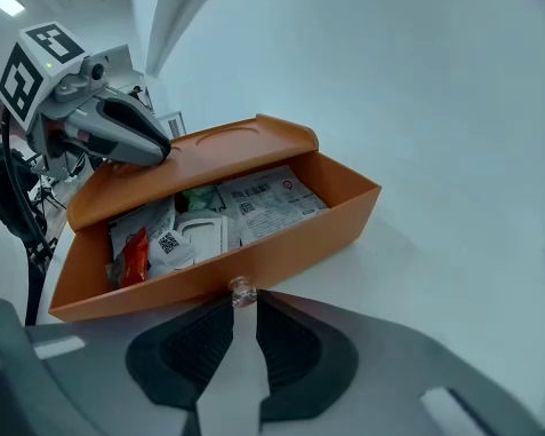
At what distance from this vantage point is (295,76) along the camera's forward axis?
396mm

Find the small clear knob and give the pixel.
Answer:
(241, 288)

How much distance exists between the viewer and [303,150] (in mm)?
184

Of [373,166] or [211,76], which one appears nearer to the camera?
[373,166]

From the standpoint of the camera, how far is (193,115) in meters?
1.27

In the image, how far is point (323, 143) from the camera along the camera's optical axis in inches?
17.53

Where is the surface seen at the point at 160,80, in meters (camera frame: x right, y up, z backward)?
(-1.807, 2.306, -2.009)

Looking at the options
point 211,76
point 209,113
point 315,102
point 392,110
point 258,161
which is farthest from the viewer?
point 209,113

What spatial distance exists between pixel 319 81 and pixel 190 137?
355mm

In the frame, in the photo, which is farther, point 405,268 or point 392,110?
point 392,110

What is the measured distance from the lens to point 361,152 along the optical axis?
0.37 m

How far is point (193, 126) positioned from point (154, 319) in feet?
5.87

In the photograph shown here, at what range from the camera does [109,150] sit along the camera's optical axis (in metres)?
0.11

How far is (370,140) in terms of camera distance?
1.121 ft

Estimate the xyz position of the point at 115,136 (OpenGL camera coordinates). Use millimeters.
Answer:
(-136, 71, -105)

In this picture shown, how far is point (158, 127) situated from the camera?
15.5 cm

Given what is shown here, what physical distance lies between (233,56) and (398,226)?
79.4 cm

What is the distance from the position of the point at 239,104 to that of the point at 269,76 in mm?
258
